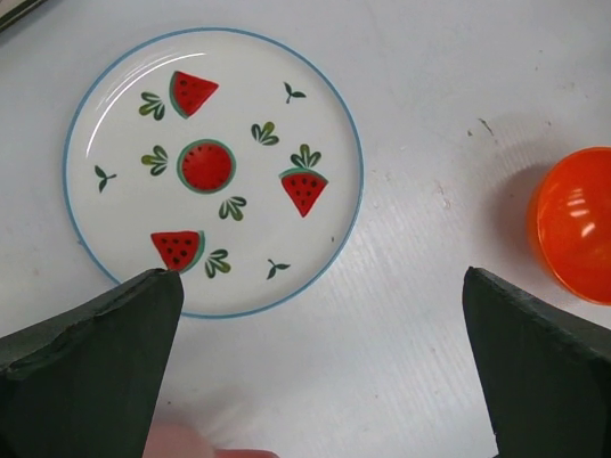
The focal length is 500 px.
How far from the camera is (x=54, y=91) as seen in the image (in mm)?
360

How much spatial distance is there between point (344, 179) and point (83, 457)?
0.300m

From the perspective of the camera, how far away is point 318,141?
375 mm

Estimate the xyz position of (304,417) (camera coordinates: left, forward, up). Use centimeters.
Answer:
(0.0, 36.0, -13.6)

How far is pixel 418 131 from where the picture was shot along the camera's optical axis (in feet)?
1.277

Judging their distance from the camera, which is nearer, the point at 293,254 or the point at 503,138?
the point at 293,254

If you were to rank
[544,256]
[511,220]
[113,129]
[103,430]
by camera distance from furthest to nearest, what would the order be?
[511,220] → [113,129] → [544,256] → [103,430]

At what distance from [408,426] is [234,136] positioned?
25.3 cm

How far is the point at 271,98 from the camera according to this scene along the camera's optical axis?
376 millimetres

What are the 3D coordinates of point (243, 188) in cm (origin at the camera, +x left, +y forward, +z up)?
(4.6, 36.8, 3.0)

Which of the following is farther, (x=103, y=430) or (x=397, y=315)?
(x=397, y=315)

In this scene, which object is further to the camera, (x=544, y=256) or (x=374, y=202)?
(x=374, y=202)

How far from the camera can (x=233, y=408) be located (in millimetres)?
355

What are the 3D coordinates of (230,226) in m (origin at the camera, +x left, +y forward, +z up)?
(0.054, 0.364, 0.002)

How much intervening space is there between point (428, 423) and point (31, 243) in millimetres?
314

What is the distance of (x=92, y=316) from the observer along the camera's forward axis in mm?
103

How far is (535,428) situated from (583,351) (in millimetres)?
25

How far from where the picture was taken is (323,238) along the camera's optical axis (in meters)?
0.370

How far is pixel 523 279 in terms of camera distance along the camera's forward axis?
0.389 metres

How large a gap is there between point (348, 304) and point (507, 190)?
6.29 inches

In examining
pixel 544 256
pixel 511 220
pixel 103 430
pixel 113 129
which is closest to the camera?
pixel 103 430

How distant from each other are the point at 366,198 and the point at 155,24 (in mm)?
207

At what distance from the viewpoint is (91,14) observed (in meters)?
0.369
